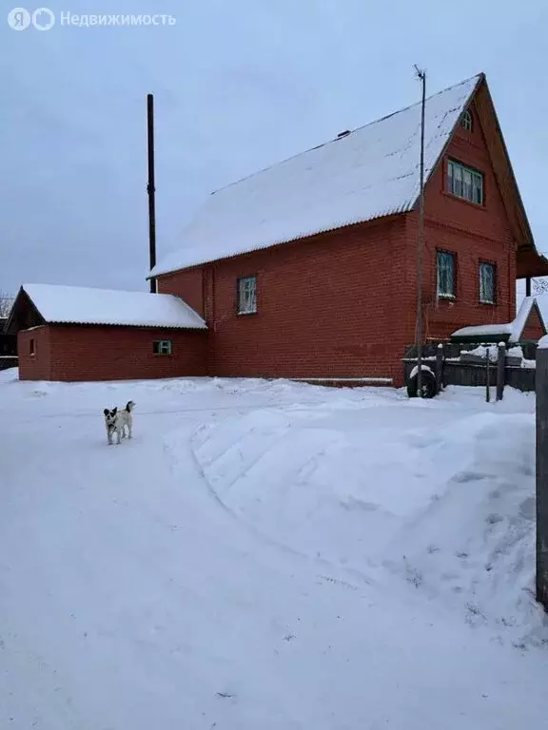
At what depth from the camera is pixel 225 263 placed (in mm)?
20500

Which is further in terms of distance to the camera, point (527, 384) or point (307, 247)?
point (307, 247)

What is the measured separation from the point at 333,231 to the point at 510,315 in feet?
22.8

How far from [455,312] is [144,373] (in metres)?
10.7

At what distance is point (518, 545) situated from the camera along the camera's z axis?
4191 millimetres

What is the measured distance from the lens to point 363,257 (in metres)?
15.8

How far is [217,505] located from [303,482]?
878 mm

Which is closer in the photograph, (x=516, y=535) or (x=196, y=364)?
(x=516, y=535)

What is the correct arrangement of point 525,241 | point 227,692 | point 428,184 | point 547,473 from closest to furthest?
1. point 227,692
2. point 547,473
3. point 428,184
4. point 525,241

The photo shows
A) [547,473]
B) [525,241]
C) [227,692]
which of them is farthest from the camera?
[525,241]

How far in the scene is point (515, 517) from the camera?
14.7 ft

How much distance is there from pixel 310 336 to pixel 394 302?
315cm

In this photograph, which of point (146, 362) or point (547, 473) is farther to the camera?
point (146, 362)

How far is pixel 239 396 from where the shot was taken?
604 inches

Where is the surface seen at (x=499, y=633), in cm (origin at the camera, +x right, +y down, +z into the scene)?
(138, 165, 354)

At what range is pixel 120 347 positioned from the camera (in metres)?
20.0

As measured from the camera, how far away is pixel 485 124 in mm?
17250

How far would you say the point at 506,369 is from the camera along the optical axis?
10797 mm

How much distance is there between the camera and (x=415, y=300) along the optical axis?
15.0 meters

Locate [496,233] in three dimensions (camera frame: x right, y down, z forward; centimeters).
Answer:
(697, -414, 1816)

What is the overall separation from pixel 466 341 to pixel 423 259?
254cm

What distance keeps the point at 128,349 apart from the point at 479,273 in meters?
11.8

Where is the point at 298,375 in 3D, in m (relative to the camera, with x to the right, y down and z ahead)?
(0.74, 0.33, 17.69)
